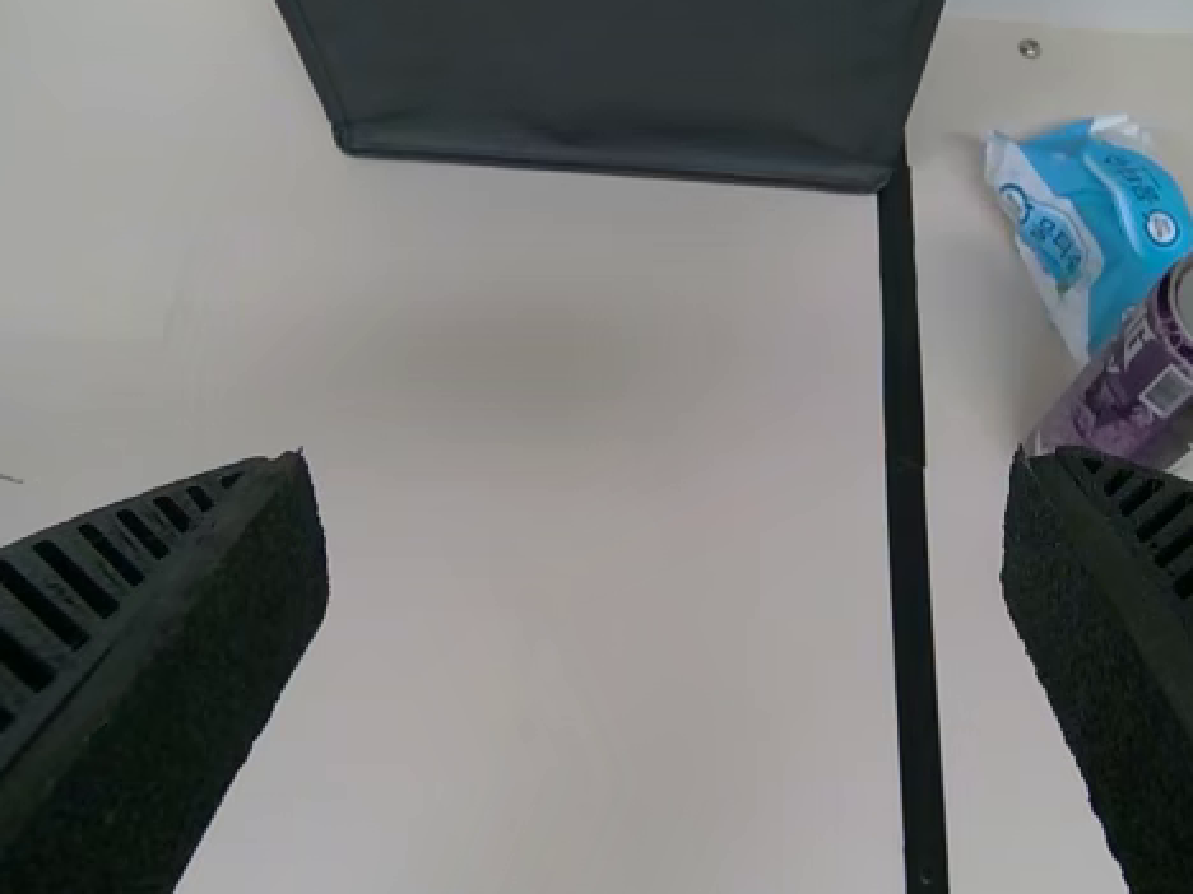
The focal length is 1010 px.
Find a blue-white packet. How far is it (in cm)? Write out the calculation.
Position in the image: (1099, 212)
Endpoints: (1024, 254), (1176, 183)
Size in pixels = sqrt((1176 - 1024)^2 + (254 - 183)^2) = 168 px
True size ≈ 7.9 cm
Distance from the camera = focal length * true size / size in pixels = 1010 * 7.9 / 168 = 47.5 cm
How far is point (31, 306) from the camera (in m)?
0.475
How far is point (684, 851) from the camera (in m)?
0.396
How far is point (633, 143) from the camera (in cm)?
51.3
